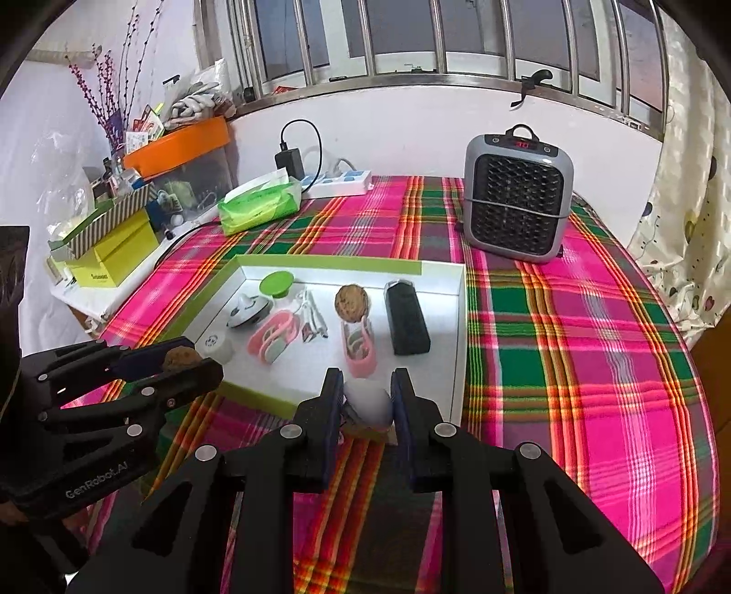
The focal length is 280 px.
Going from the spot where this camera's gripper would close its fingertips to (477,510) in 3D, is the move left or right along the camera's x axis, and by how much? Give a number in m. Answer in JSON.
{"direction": "right", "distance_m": 0.024}

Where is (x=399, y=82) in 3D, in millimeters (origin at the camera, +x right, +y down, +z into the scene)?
(68, -435, 415)

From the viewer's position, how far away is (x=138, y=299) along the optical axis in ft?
1.067

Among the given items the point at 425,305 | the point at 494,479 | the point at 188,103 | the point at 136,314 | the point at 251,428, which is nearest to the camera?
the point at 494,479

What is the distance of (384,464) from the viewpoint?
0.151 m

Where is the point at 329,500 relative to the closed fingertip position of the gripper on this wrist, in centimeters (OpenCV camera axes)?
(-2.2, 7.8, 0.7)

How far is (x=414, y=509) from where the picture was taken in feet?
0.417

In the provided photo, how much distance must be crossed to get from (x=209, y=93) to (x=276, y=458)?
0.694 meters

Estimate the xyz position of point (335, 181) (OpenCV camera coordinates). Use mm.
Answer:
(-52, -224, 468)

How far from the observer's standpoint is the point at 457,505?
0.162 ft

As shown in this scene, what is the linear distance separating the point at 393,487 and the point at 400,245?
259 mm

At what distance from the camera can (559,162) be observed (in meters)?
0.190

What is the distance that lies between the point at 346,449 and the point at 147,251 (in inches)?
21.83

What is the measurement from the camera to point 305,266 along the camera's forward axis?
27.0 cm

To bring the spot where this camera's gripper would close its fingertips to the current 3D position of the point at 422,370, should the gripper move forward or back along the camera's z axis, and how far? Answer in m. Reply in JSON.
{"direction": "forward", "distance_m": 0.066}

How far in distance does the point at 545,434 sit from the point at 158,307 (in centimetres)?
43.2

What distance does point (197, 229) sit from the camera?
0.475 m

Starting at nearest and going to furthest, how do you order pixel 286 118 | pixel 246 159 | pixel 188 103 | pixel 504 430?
pixel 504 430 → pixel 188 103 → pixel 286 118 → pixel 246 159

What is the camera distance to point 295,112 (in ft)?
1.641

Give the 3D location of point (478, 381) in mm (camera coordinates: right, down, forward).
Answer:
(82, 53, 184)

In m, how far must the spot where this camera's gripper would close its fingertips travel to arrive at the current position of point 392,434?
0.052

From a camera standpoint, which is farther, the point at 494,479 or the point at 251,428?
the point at 251,428

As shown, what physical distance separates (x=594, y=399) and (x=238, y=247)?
45.3 centimetres

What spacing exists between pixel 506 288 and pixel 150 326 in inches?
16.06

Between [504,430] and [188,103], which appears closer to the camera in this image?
[504,430]

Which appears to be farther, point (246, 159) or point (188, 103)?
point (246, 159)

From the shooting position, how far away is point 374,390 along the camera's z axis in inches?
4.25
